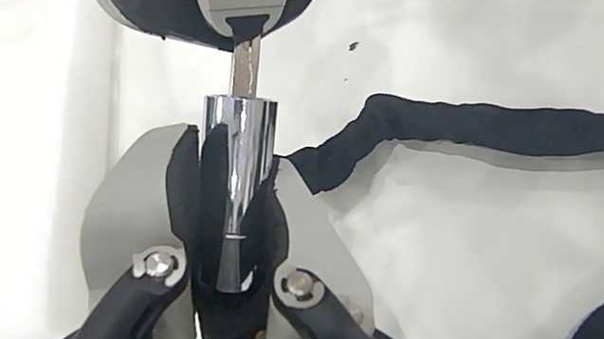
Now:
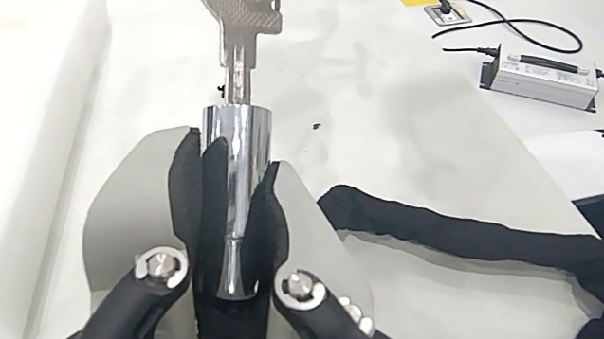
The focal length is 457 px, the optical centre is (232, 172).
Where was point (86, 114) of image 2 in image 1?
[115, 102]
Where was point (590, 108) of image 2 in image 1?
out of view
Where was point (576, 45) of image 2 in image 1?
out of view
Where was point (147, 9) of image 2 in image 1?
out of view
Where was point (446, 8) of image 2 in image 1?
out of view
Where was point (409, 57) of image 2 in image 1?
out of view
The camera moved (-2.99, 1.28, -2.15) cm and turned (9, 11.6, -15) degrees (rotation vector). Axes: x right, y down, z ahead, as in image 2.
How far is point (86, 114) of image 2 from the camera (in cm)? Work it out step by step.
Same point in image 1: (115, 102)
Lens distortion: small
Corrected for the turn = (115, 102) rotated by (-9, -11.6, 15) degrees = (28, 130)
Parallax in x = 28 − 86 = -58 px
Pixels from centre = 28 − 232 = -204 px
Depth = (focal length × move right − pixels from centre × move ahead) / parallax = (457 × (-2.99) − (-204) × (-2.15)) / (-58) = (-1366.43 − 438.6) / (-58) = -1805.03 / (-58) = 31.1 cm
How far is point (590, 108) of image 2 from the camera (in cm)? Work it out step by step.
Same point in image 1: out of view, so can't triangulate
Depth by eye ≈ 118.5 cm
